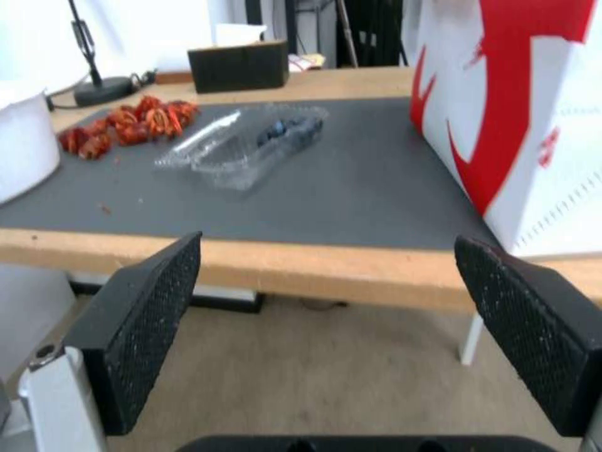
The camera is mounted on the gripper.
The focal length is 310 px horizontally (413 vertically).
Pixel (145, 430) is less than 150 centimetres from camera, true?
yes
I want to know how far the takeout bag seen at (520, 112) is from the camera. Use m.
approx. 0.237 metres
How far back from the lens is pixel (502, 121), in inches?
approx. 10.1 inches
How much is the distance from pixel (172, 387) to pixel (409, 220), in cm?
approx. 107.1 centimetres
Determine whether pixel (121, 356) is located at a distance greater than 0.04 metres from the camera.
yes
